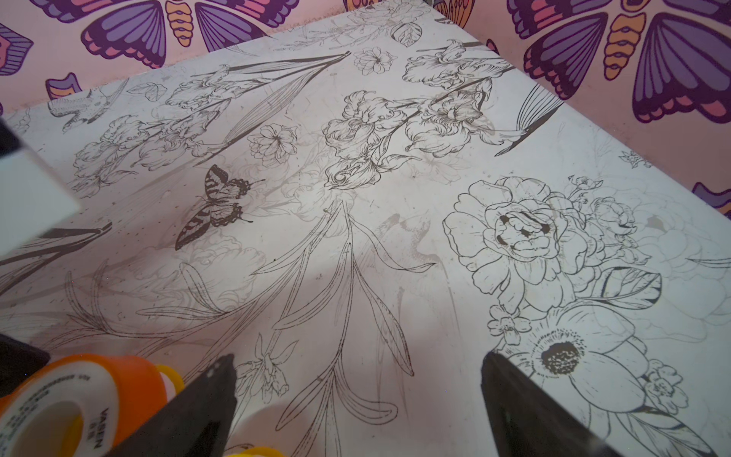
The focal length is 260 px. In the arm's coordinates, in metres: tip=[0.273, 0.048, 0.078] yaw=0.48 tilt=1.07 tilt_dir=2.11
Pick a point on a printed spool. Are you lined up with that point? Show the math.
Printed spool: at (74, 410)
Where the gripper would land if lowered straight down: (373, 387)
Error right in the picture ~ -0.140 m
Error up in the picture ~ -0.012 m
Picture right, in the arm's axes = (cos(yaw), sin(yaw)) = (cos(0.48), sin(0.48)) = (0.887, 0.462)
Picture up, in the arm's axes = (-sin(yaw), cos(yaw)) = (-0.462, 0.887)
Move = error right * picture right + error up * picture up = -0.140 * (0.887, 0.462) + (-0.012) * (-0.462, 0.887) = (-0.119, -0.075) m
Goal = tip + move = (0.273, 0.048) + (-0.119, -0.075) = (0.154, -0.027) m
Length of the move = sqrt((-0.119)**2 + (-0.075)**2) = 0.141 m
Lined up (within 0.02 m)? 0.141 >= 0.02, so no
